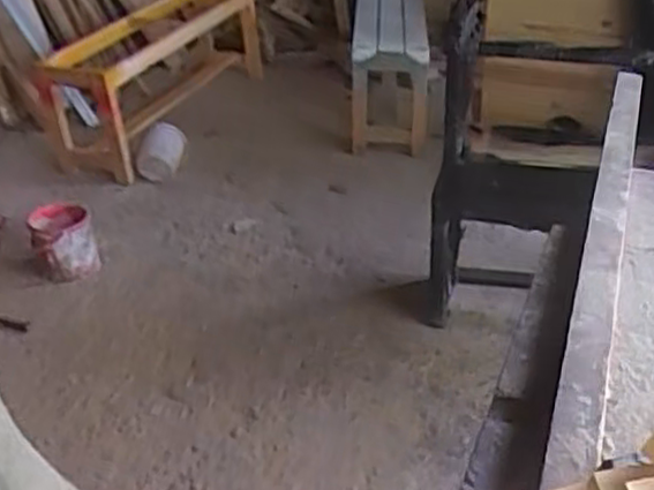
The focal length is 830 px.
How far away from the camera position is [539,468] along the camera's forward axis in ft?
2.625

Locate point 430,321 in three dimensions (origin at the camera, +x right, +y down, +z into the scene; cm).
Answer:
(34.2, 24.9, 265.8)

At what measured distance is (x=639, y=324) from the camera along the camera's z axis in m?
1.016

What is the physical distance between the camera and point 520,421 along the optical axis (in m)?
0.889

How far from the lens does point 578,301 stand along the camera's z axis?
1045 millimetres

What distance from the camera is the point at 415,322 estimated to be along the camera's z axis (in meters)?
2.691

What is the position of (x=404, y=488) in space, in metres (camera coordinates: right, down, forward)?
(0.191, 0.598, 1.984)

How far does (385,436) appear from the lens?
214.2 cm

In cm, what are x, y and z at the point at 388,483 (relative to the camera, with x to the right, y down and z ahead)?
(15.4, 59.4, 201.4)

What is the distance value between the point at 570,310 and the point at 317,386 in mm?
1439

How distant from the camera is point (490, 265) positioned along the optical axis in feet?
9.035

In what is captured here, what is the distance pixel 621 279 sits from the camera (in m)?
1.102

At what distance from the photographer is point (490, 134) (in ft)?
8.522
